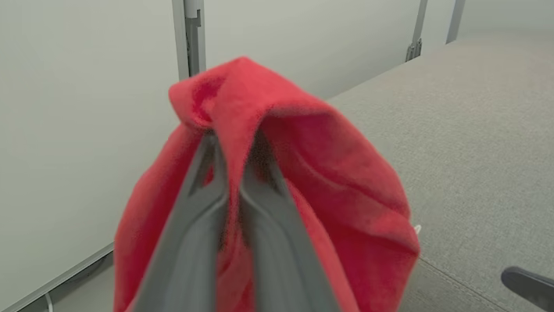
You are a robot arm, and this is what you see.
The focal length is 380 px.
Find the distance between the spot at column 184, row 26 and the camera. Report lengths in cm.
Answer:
71.1 centimetres
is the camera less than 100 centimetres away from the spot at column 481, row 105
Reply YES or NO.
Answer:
YES
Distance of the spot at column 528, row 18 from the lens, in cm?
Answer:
123.0 centimetres
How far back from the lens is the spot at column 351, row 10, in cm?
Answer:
113.9 centimetres
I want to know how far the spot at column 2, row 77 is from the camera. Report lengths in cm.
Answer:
49.5 centimetres
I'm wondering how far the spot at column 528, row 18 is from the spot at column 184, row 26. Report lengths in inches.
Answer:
44.6 inches
